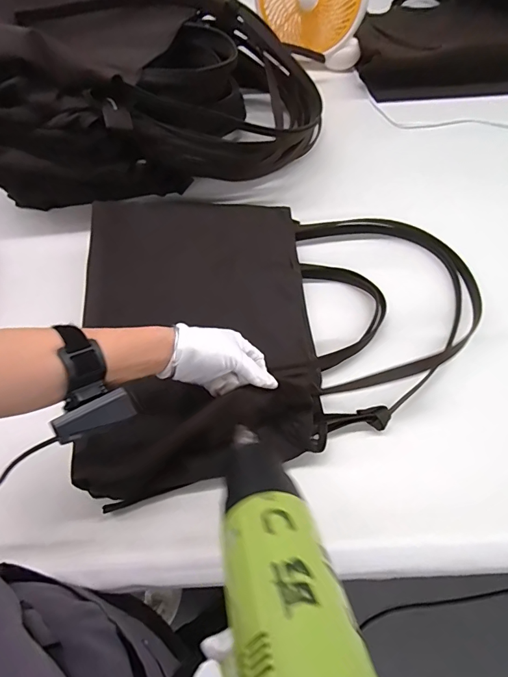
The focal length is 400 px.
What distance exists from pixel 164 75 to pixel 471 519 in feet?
2.223

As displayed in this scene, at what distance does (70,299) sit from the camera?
2.244 ft

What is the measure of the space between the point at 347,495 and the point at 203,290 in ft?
1.059

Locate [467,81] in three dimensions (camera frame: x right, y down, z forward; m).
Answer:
(0.401, -0.482, 0.755)

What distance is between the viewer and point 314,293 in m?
0.575

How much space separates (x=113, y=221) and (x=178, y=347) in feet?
0.881

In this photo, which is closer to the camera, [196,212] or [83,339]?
[83,339]

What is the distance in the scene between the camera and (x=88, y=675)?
1.090 feet

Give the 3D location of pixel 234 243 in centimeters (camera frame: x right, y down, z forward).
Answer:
(-2.8, -14.1, 59.6)

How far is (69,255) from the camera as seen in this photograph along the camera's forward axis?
0.676 m

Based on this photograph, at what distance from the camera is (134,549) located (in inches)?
17.40

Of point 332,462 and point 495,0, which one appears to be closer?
point 332,462

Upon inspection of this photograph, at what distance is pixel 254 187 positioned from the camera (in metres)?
0.691

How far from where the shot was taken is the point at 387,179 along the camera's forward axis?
2.264 ft

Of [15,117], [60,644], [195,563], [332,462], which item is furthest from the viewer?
[15,117]

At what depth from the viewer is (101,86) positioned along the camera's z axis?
19.76 inches

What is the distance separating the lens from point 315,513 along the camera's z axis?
45.3cm

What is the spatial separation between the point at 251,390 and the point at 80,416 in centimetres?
17.8

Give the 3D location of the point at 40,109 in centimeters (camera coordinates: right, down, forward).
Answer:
(-27.9, -30.0, 52.7)

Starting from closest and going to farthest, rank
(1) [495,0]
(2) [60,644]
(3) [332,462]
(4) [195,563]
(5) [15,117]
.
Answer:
(2) [60,644], (4) [195,563], (3) [332,462], (5) [15,117], (1) [495,0]

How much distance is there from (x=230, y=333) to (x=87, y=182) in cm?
35.0

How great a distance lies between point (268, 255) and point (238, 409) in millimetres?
246

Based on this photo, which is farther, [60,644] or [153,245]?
[153,245]
